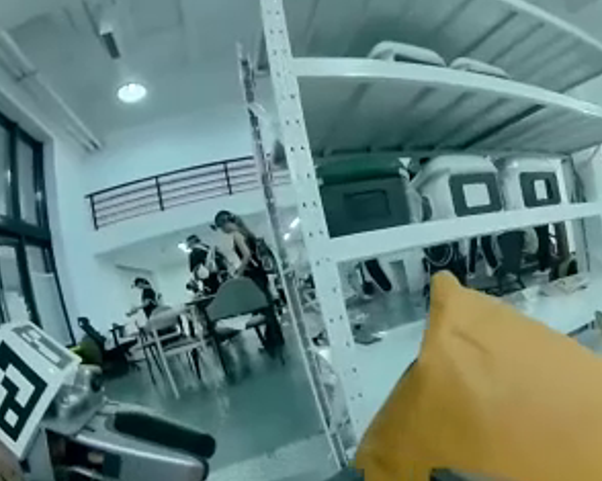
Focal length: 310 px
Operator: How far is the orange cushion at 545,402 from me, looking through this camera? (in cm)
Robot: 17.5 centimeters.
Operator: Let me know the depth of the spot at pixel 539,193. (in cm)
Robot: 100.2 centimeters.
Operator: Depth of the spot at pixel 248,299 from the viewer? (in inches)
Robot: 96.3 inches.
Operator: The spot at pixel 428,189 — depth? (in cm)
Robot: 96.1 centimeters.
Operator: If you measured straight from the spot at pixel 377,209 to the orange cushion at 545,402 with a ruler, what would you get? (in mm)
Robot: 698 millimeters.
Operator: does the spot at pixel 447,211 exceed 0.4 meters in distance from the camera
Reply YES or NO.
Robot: YES.
